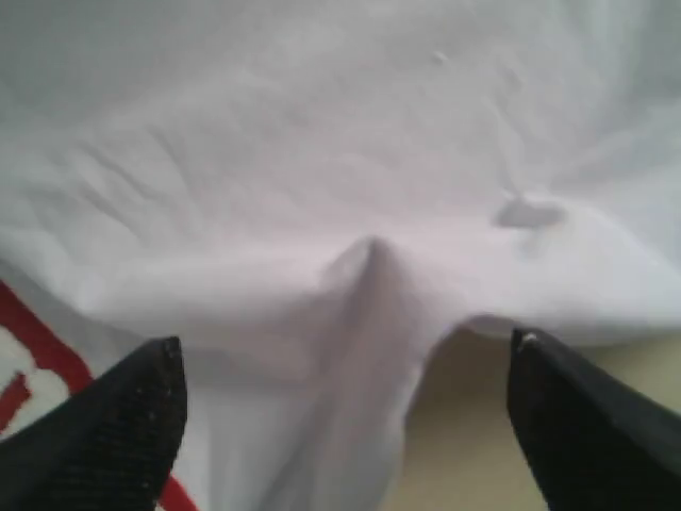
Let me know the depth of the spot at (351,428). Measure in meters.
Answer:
0.188 meters
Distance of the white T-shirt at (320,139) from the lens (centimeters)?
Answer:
18.7 centimeters
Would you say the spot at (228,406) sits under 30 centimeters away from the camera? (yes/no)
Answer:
yes
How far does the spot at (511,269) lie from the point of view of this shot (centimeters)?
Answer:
17.8 centimeters
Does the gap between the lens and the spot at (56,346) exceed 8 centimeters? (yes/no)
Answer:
yes
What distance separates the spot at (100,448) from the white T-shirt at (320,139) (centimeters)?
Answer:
12.7 centimeters
